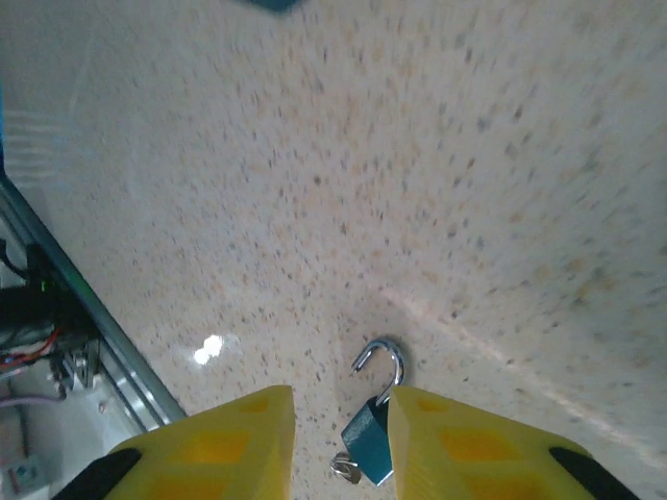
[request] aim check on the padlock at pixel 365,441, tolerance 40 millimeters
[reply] no
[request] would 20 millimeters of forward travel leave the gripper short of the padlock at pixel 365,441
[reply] yes
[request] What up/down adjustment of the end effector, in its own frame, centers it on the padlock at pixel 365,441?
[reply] down by 60 millimeters
